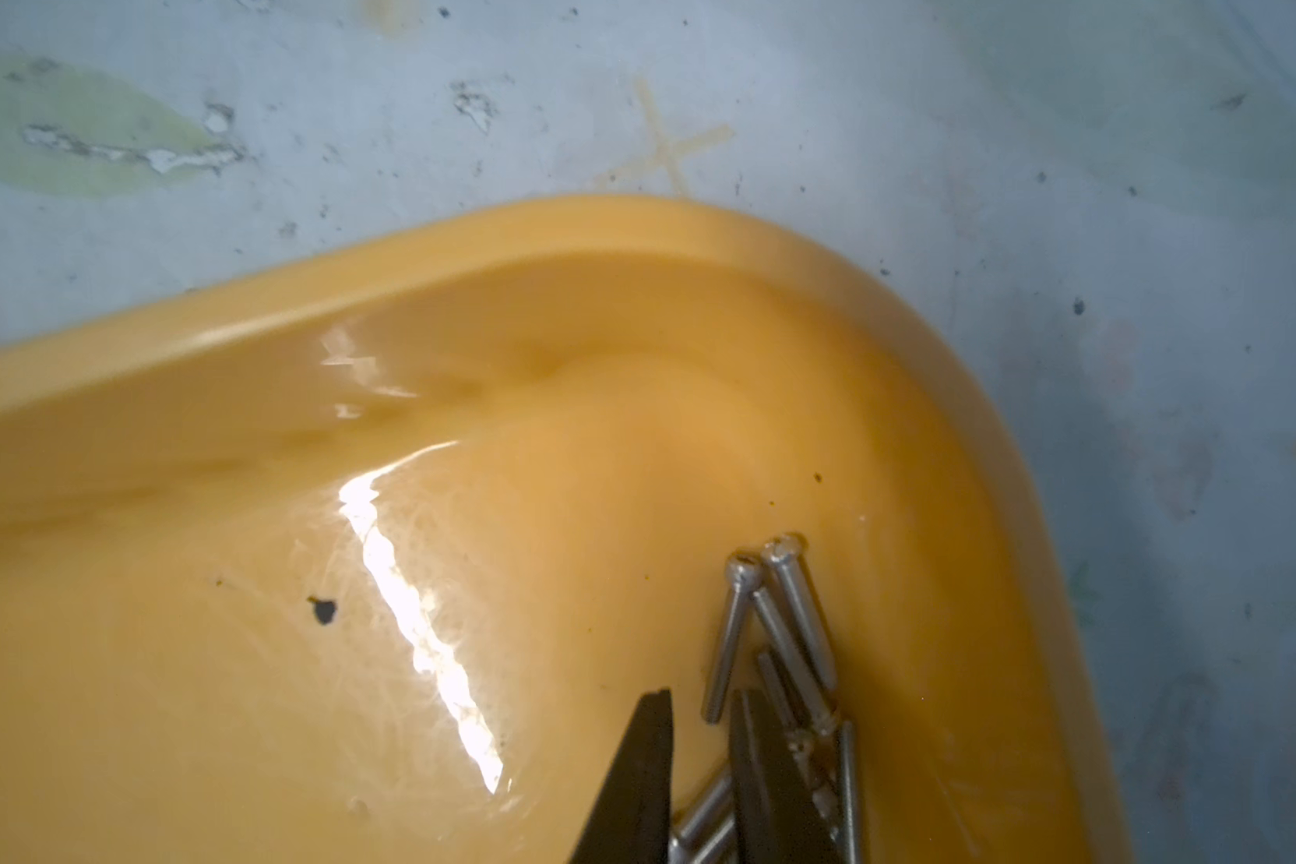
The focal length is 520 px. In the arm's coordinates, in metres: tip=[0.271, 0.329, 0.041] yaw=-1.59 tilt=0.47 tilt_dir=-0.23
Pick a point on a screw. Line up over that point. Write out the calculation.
Screw: pixel (745, 573)
Spot straight below the gripper: (680, 650)
Gap right in the image ≈ 0.015 m
Gap up in the image ≈ 0.016 m
Image right, in the arm's axes = (cos(yaw), sin(yaw)) = (cos(-1.59), sin(-1.59)) = (-0.019, -1.000)
Image up, in the arm's axes = (-sin(yaw), cos(yaw)) = (1.000, -0.019)
Move = gap right × image right + gap up × image up = 0.015 × (-0.019, -1.000) + 0.016 × (1.000, -0.019) = (0.016, -0.015) m
Target = tip + move = (0.271, 0.329) + (0.016, -0.015) = (0.287, 0.314) m
Distance to move = √(0.016² + (-0.015)²) = 0.022 m
Lined up before the move (within 0.02 m)? 0.022 ≥ 0.02, so no
